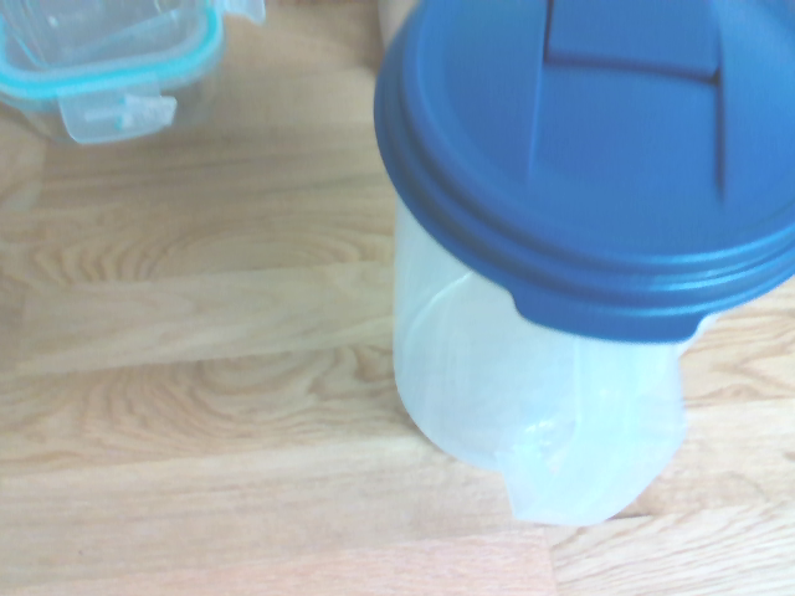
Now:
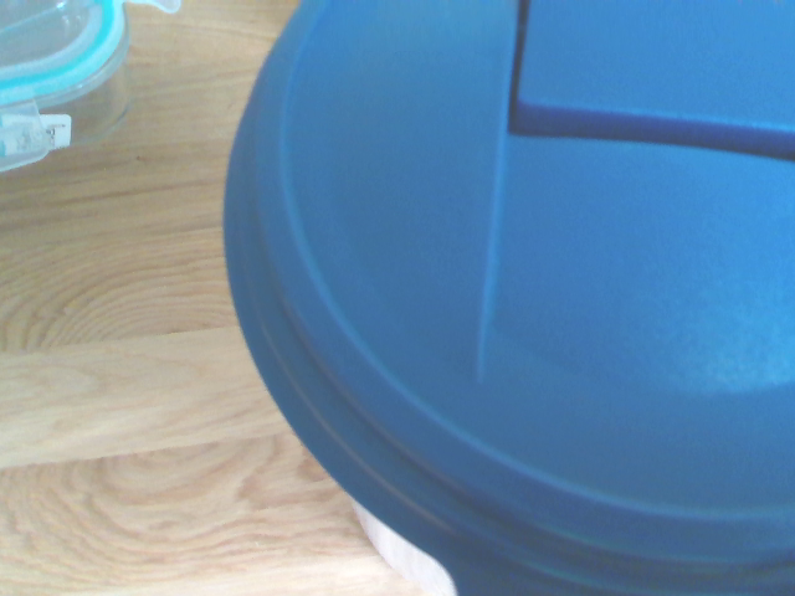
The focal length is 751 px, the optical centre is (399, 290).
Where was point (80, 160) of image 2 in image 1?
[176, 138]
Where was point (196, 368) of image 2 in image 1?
[273, 297]
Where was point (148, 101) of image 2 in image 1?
[229, 94]
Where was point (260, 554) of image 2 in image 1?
[325, 433]
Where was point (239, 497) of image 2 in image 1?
[308, 392]
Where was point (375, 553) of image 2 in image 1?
[415, 433]
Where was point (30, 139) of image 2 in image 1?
[143, 116]
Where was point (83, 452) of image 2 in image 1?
[186, 356]
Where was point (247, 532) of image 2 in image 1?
[315, 417]
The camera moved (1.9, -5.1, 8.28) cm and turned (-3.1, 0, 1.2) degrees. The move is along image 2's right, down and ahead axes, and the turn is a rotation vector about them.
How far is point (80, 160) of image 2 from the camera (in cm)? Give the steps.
Same point in image 1: (176, 138)
Lens distortion: small
With the camera's turn undone = (176, 138) rotated by (3.1, 0, -1.2) degrees = (170, 100)
Shift in x = 170 − 80 = 90 px
Pixels from centre = 170 − 399 = -229 px
Depth = (focal length × move right − pixels from centre × move ahead) / shift = (751 × 1.9 − (-229) × 8.28) / 90 = (1426.9 − (-1896.12)) / 90 = 3323.02 / 90 = 36.9 cm
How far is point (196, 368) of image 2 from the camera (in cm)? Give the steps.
Same point in image 1: (273, 297)
Lens distortion: small
With the camera's turn undone = (273, 297) rotated by (3.1, 0, -1.2) degrees = (273, 259)
Shift in y = 259 − 368 = -109 px
Pixels from centre = 259 − 290 = -31 px
Depth = (focal length × move down − pixels from centre × move ahead) / shift = (751 × (-5.1) − (-31) × 8.28) / (-109) = (-3830.1 − (-256.68)) / (-109) = -3573.42 / (-109) = 32.8 cm
